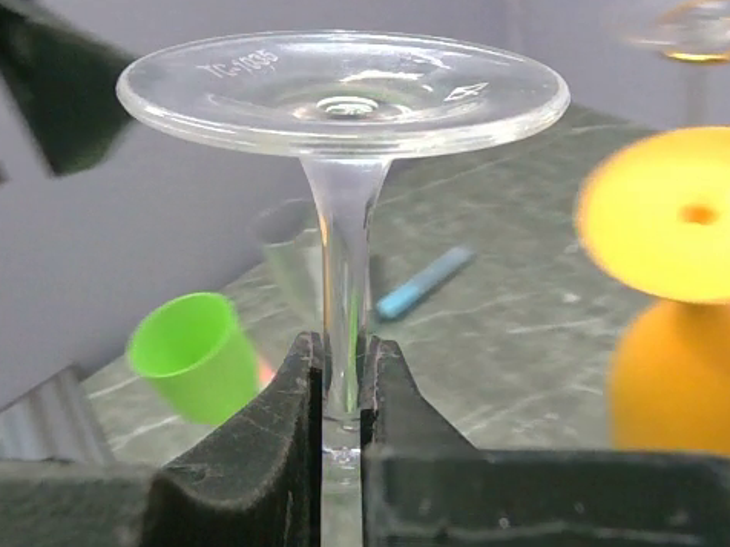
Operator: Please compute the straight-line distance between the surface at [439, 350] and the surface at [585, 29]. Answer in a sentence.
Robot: I get 46.2 cm.
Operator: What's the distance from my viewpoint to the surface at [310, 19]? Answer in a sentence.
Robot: It's roughly 74.4 cm from the lens.
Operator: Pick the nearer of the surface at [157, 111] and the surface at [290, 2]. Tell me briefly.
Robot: The surface at [157, 111], it seems.
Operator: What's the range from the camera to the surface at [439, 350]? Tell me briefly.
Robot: Roughly 63.4 cm.
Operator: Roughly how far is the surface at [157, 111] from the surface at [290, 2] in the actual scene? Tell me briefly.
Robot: roughly 67.4 cm
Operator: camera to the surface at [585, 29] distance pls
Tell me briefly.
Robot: Estimated at 81.4 cm.
